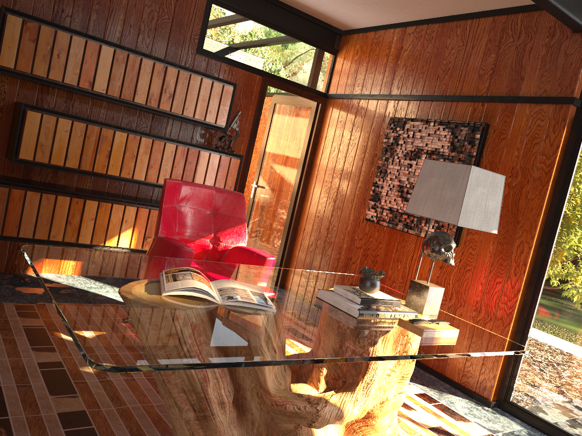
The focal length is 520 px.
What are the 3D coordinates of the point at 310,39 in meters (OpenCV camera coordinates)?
(0.18, -1.64, 4.75)

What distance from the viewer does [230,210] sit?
332 centimetres

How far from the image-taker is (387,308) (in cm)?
225

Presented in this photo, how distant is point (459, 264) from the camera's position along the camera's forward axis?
3569 mm

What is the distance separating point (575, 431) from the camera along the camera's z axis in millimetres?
2914

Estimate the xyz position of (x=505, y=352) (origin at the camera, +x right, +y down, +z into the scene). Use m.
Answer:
(0.89, 0.56, 2.14)

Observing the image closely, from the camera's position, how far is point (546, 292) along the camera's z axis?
10.3ft

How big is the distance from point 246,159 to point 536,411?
9.65 feet

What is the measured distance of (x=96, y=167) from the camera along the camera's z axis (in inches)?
142

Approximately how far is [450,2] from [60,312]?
3.35m

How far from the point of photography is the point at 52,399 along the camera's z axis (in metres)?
2.18

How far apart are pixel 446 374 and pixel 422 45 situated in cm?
251

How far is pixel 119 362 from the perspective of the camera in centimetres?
121

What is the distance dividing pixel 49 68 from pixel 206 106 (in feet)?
3.65

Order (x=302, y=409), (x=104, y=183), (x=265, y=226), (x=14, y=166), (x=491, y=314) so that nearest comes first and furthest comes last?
(x=302, y=409) → (x=491, y=314) → (x=14, y=166) → (x=104, y=183) → (x=265, y=226)

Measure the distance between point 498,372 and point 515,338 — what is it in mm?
237

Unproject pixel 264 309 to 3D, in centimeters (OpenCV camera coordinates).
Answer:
(-10, 34, 193)

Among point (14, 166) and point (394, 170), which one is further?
point (394, 170)

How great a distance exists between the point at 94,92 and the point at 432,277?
269cm

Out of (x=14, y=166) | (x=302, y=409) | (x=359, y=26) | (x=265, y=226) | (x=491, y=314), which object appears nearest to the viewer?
(x=302, y=409)

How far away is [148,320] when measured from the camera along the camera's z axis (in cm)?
153

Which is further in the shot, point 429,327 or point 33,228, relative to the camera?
point 33,228

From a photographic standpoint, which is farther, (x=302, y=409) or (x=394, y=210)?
(x=394, y=210)
